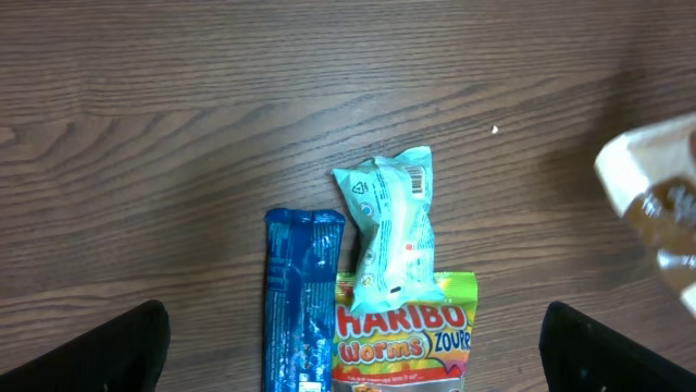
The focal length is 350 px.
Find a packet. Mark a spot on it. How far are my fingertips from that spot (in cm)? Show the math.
Where the fingertips would meet: pixel (345, 321), depth ≈ 9.5 cm
Packet: pixel (385, 185), depth ≈ 26.4 cm
Ahead = object depth − fingertip depth = 26.4 − 9.5 = 16.9 cm
Right of the fingertips ≈ 2.8 cm
Down from the fingertips ≈ -4.2 cm
Straight-line distance = √(ahead² + right² + down²) = √(16.9² + 2.8² + (-4.2)²) = 17.6 cm
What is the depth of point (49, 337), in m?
0.265
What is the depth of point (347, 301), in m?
0.287
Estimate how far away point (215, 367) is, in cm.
28.7
